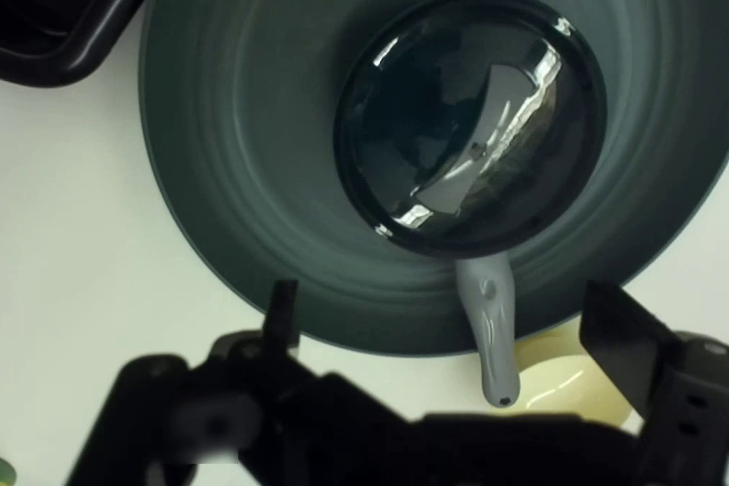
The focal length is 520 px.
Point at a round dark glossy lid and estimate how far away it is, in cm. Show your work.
Pixel: (468, 125)
Edge pixels: (356, 208), (584, 41)
Span in the image = √((584 - 356)² + (208 - 41)²) = 283 px
Physical span ≈ 11.0 cm
Distance = focal length · physical span / span in the image = 520 · 11.0 / 283 = 20.2 cm
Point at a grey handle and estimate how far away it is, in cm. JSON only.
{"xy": [485, 273], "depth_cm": 25.1}
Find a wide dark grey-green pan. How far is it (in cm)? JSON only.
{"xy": [259, 36], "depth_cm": 22.7}
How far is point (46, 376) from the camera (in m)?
0.338
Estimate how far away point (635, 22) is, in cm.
22.7
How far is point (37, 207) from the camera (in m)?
0.276
